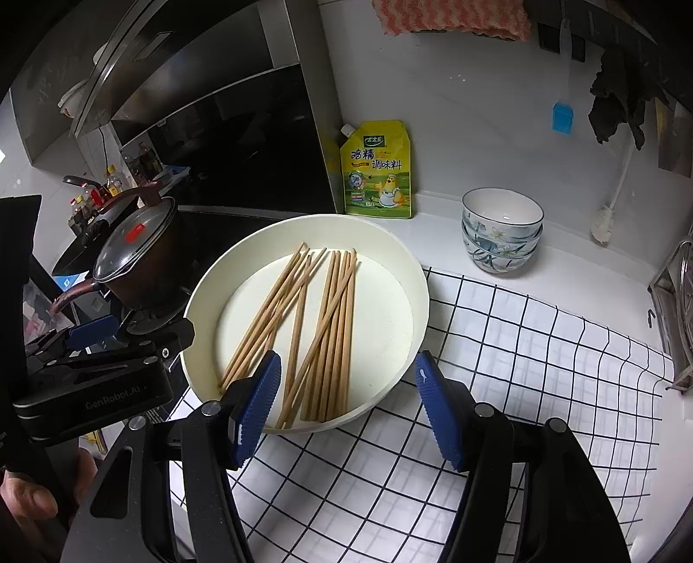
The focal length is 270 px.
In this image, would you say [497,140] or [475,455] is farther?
[497,140]

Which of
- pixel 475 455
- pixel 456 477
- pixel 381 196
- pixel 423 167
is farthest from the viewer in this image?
pixel 381 196

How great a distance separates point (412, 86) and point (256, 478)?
0.56 m

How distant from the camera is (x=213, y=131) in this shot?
0.42 metres

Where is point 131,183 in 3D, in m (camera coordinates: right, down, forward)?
(-0.878, -0.452, 0.737)

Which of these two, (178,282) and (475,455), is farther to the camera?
(178,282)

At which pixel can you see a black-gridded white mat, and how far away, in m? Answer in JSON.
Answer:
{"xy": [520, 347], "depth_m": 0.281}

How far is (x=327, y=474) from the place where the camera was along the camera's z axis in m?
0.23

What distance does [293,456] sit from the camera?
0.25 metres

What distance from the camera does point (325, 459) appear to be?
0.24 m

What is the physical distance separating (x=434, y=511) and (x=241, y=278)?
398 mm

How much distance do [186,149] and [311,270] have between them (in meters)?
0.49

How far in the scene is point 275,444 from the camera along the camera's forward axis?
26.0cm

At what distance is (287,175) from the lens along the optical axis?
447mm

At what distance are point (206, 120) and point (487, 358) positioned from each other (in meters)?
0.64

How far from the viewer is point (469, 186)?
1.283 feet

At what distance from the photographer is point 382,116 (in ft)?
1.20

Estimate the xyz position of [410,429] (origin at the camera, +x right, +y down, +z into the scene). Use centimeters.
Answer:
(6.6, 14.2, 25.2)

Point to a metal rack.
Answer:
(676, 311)
